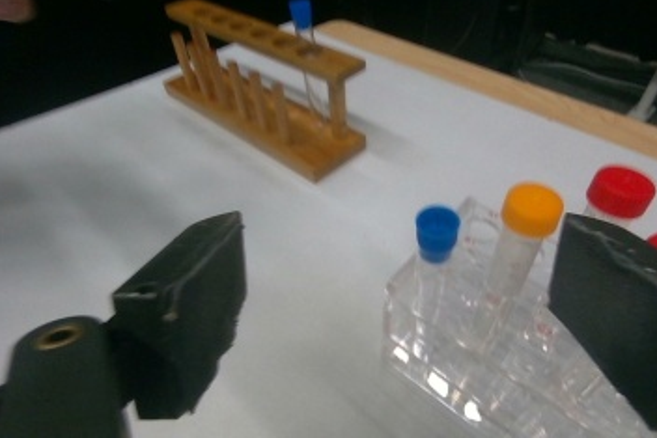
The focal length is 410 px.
Prompt: I'd like the real length of the blue cap at pixel (x=435, y=219), please.
Response: 2.1 cm

Prompt: Which object has the greater depth, the blue cap at pixel (x=435, y=219) or the wooden rack at pixel (x=310, y=140)?
Response: The wooden rack

Prompt: I'm curious how wide the blue cap at pixel (x=435, y=219) is.
Response: 1.4 cm

